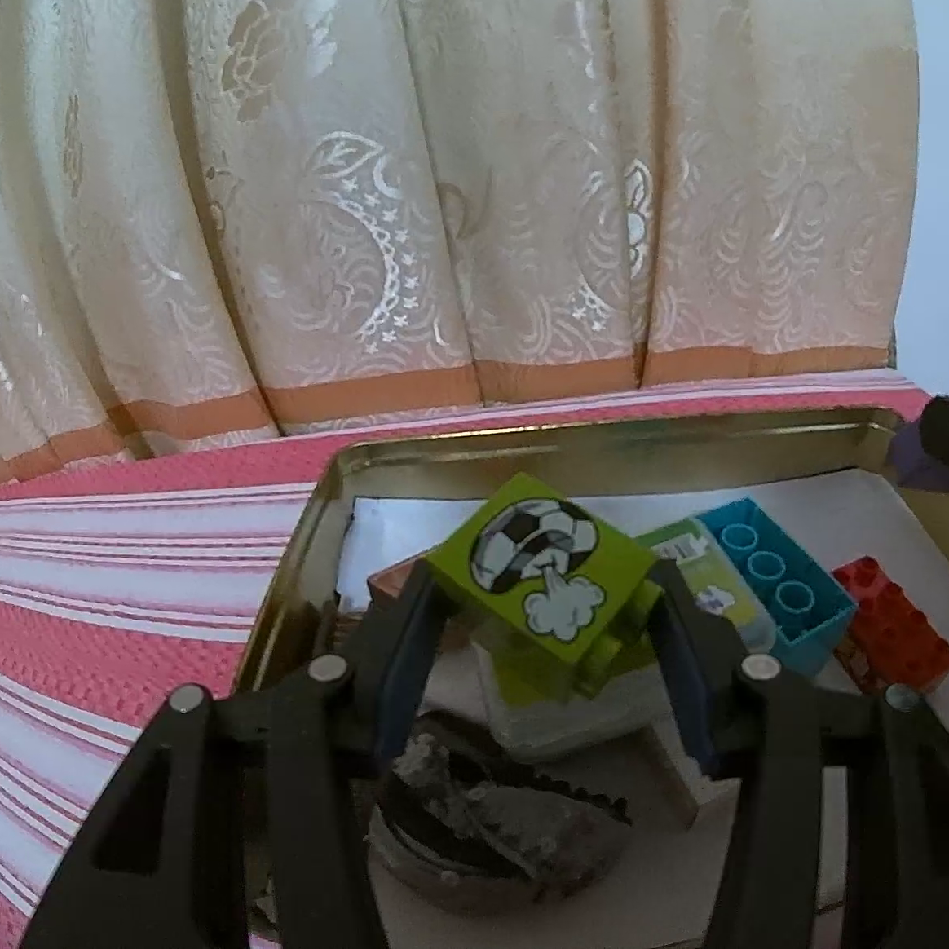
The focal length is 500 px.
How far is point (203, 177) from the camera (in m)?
0.236
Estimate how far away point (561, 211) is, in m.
0.283
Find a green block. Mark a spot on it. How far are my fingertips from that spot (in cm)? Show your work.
Where the fingertips would meet: pixel (543, 577), depth ≈ 13.1 cm
Green block: pixel (556, 589), depth ≈ 9.6 cm
Ahead = object depth - fingertip depth = 9.6 - 13.1 = -3.5 cm
Right of the fingertips ≈ 0.3 cm
Down from the fingertips ≈ -0.7 cm
Distance = √(ahead² + right² + down²) = √((-3.5)² + 0.3² + (-0.7)²) = 3.6 cm
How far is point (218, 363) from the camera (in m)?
0.290
